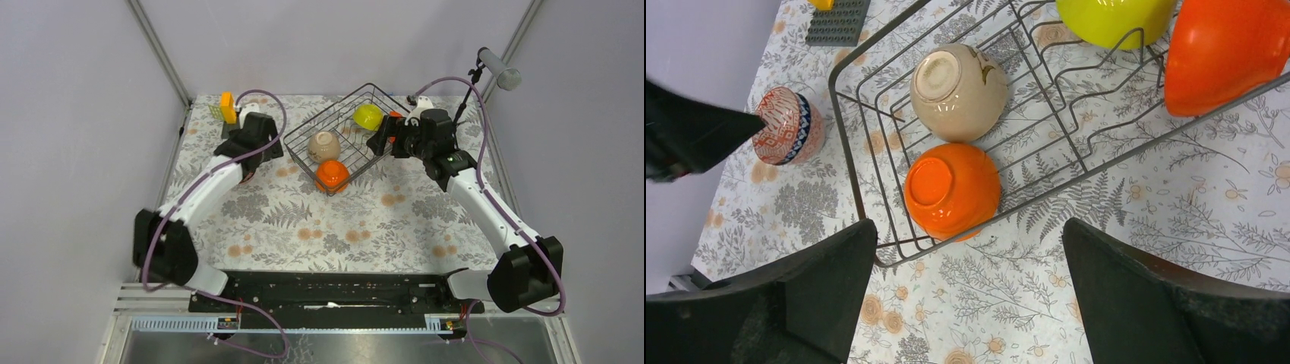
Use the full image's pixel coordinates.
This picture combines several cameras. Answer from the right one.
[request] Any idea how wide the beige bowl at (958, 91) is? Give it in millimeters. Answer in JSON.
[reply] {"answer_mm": 107}
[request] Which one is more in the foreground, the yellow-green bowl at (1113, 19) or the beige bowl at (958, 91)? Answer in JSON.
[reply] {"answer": "yellow-green bowl"}
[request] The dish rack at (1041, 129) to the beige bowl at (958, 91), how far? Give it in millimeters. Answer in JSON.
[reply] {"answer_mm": 109}
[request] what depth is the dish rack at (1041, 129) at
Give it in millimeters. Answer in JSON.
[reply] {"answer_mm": 384}
